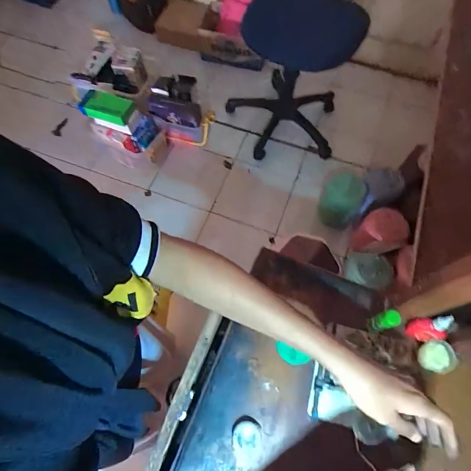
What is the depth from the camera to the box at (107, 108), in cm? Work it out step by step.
Edge pixels: (82, 100), (132, 113)
True size across the line of sight ≈ 20.1 cm
Apparent size = √((132 - 82)² + (113 - 100)²) = 52 px
Focal length ≈ 340 px
Distance = focal length · true size / apparent size = 340 · 20.1 / 52 = 131.4 cm
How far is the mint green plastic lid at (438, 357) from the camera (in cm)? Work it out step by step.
Edge pixels: (417, 359), (458, 359)
True size across the line of sight ≈ 5.7 cm
Apparent size = 458 - 417 = 41 px
Distance = focal length · true size / apparent size = 340 · 5.7 / 41 = 47.3 cm
